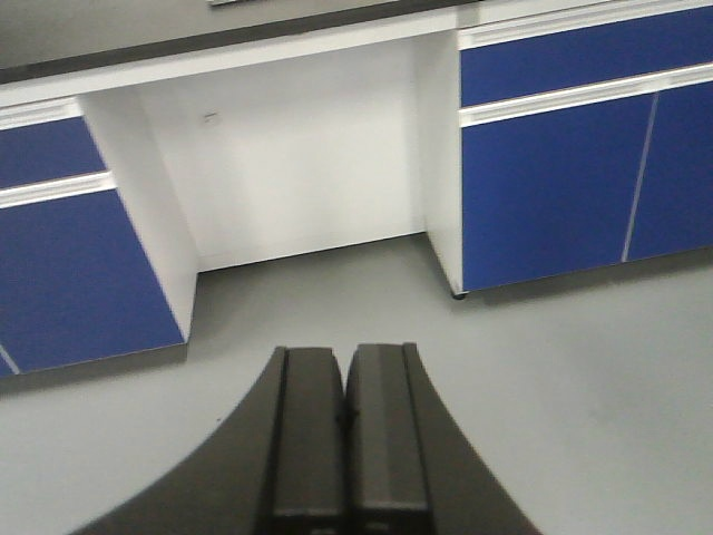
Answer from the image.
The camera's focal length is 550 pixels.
Relative to the camera, is point (126, 132) nearer than point (630, 291)?
Answer: yes
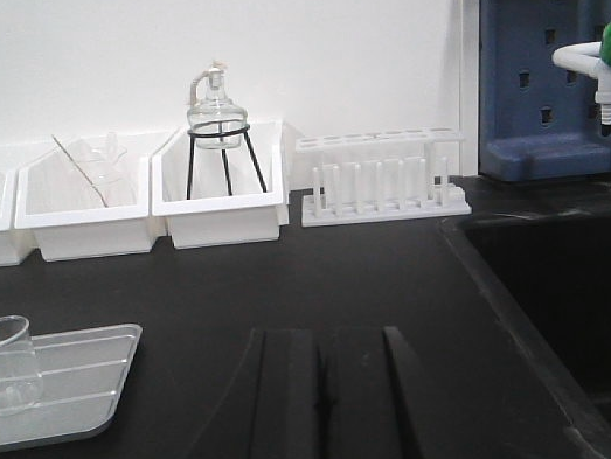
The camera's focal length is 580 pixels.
Relative to the camera, is point (358, 2) nearer than point (566, 217)?
Answer: no
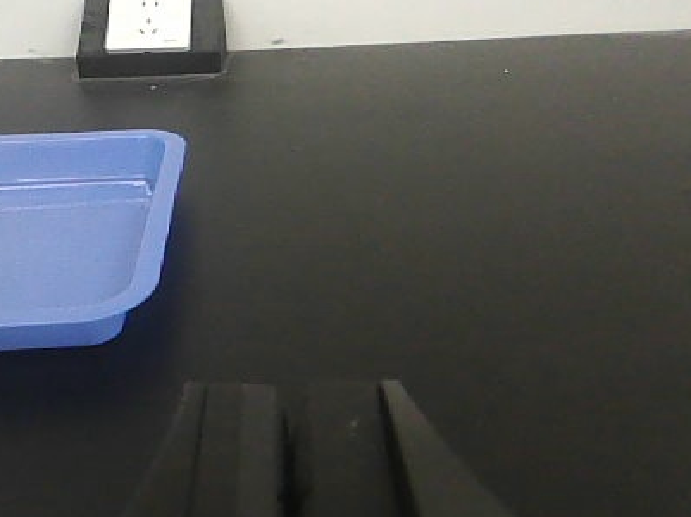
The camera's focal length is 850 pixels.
Relative to the camera, is point (629, 99) nearer than point (507, 2)?
Answer: yes
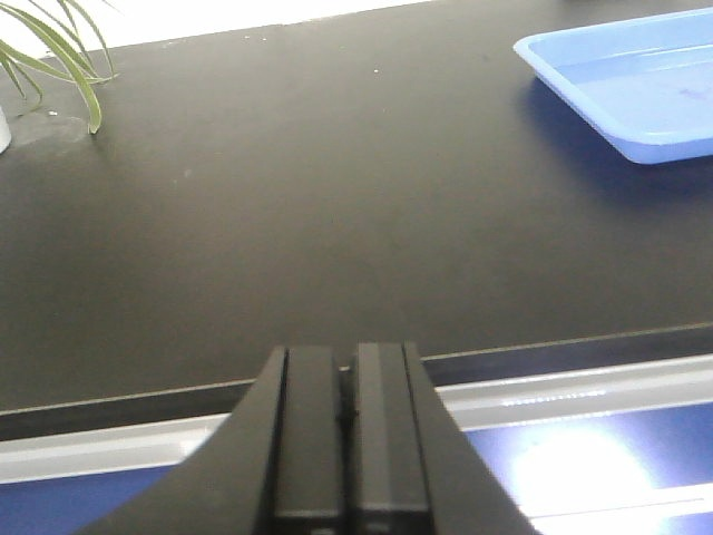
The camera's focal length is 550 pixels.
Relative to the camera, is point (390, 250) nearer than point (667, 62)?
Answer: yes
